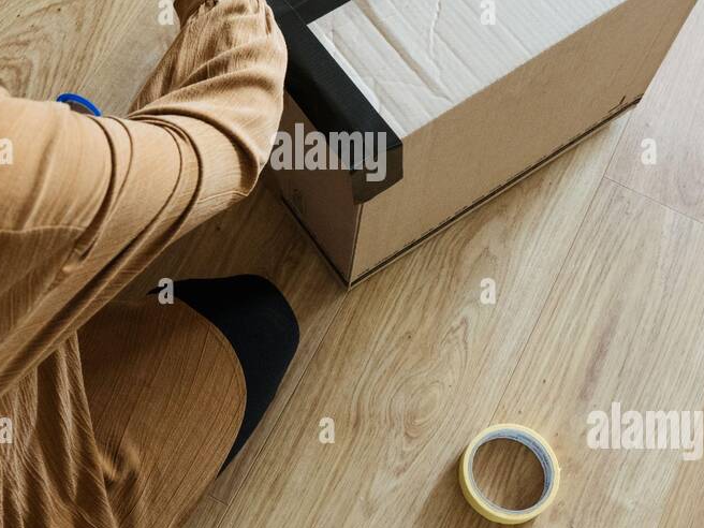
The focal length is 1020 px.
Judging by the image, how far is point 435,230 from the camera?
1.27m

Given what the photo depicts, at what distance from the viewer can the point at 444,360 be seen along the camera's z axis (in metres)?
1.23

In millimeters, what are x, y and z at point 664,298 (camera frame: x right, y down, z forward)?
(385, 42, 1268)

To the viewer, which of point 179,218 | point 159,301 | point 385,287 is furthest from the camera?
point 385,287

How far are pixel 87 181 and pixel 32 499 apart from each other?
354 mm

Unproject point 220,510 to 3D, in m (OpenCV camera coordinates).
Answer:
(-0.15, 0.27, 1.15)

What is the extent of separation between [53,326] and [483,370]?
2.10 feet

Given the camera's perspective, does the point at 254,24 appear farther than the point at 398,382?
No

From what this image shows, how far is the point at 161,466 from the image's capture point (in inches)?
37.0

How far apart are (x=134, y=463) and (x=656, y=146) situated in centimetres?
80

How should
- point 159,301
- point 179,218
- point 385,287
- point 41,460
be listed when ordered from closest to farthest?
point 179,218 → point 41,460 → point 159,301 → point 385,287

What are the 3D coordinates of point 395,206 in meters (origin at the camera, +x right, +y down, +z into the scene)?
(0.05, -0.06, 1.07)

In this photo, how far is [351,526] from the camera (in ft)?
3.79

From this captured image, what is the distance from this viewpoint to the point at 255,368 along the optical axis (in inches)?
41.7

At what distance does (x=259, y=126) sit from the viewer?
77 centimetres

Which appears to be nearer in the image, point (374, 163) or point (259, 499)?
point (374, 163)

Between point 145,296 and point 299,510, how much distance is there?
0.30 meters

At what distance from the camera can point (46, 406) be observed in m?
0.86

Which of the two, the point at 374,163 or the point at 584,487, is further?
the point at 584,487

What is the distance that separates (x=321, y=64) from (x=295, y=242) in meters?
0.39

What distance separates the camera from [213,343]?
102 cm

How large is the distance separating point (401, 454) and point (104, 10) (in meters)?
0.72

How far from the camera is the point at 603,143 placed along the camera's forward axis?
1346mm
